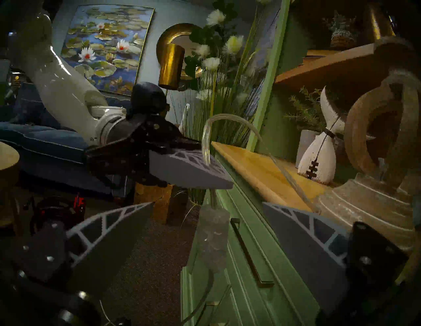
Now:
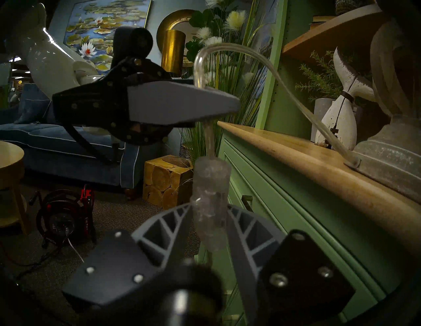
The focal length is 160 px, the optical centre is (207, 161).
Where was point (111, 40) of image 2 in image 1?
[111, 48]
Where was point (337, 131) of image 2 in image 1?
[317, 164]
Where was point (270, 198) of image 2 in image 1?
[254, 224]
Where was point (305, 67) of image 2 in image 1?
[295, 99]
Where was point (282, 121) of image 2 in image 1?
[271, 145]
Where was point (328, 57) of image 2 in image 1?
[316, 94]
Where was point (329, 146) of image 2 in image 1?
[309, 178]
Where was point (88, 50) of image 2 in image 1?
[88, 55]
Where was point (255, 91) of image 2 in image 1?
[249, 109]
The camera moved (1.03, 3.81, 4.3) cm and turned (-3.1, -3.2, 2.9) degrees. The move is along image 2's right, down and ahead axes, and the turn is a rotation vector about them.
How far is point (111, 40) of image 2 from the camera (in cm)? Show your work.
Match in image 1: (111, 48)
Lens distortion: too large to triangulate
Estimated depth: about 172.2 cm
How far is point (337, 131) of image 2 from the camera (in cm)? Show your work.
Match in image 1: (317, 164)
Lens distortion: too large to triangulate
Estimated depth: about 30.2 cm
